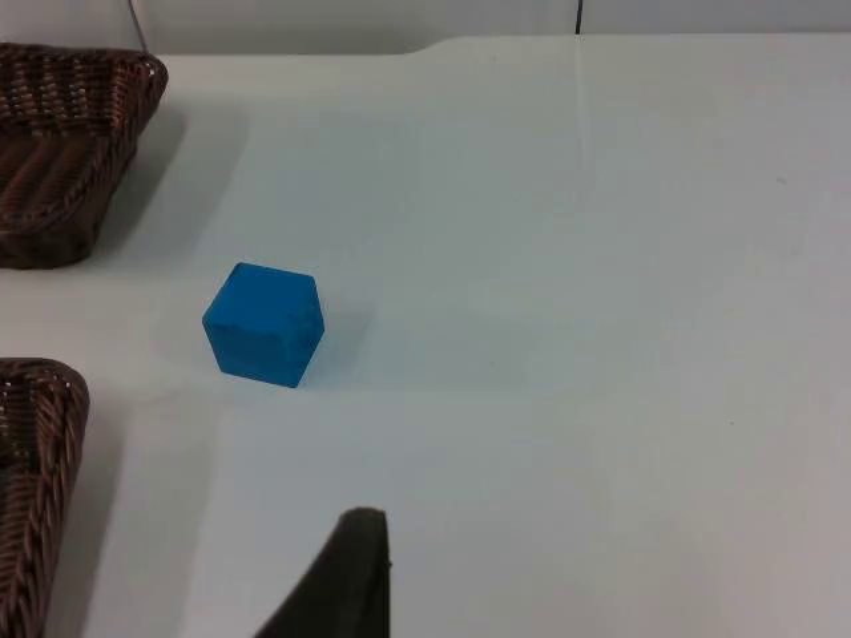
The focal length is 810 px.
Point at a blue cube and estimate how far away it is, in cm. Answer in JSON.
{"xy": [263, 323], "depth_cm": 45.0}
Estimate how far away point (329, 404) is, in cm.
47.2
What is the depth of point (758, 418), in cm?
45.3
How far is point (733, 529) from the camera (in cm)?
41.1
